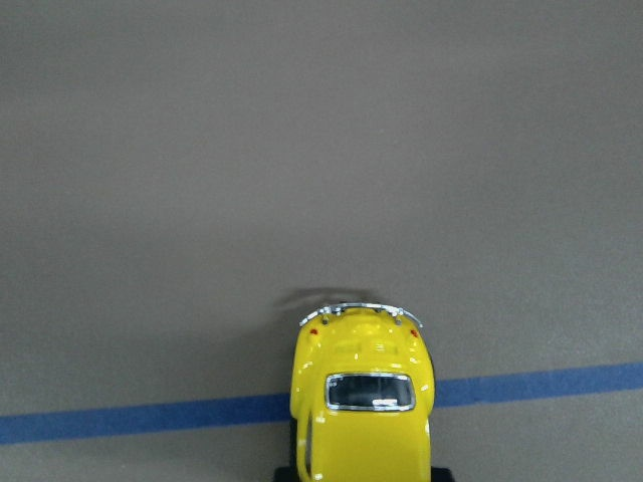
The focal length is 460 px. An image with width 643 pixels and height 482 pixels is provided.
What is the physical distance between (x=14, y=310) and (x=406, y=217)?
14.7 cm

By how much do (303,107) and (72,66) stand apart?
8.6cm

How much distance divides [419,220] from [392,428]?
0.080 metres

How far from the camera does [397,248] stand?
0.171m

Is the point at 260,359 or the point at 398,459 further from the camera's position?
the point at 260,359

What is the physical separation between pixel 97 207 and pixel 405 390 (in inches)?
4.90

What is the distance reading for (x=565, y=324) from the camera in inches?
6.81

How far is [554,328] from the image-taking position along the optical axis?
0.173m

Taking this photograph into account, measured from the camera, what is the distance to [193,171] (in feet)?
0.556

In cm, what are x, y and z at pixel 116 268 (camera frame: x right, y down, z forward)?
(-7.5, 1.1, 16.8)

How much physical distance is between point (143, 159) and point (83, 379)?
0.083 meters

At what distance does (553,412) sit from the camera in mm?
172

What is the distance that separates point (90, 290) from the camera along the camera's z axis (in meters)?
0.168

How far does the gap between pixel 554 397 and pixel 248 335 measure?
11.6cm

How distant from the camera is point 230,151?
0.558 ft

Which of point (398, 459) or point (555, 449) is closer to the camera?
point (398, 459)

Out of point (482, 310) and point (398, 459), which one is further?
point (482, 310)

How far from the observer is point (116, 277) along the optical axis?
0.552 ft

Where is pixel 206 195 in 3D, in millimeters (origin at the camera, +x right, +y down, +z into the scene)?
(-42, -16, 170)

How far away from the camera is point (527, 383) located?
0.172 m

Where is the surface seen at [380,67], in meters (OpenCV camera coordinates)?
(0.022, -0.064, 0.172)
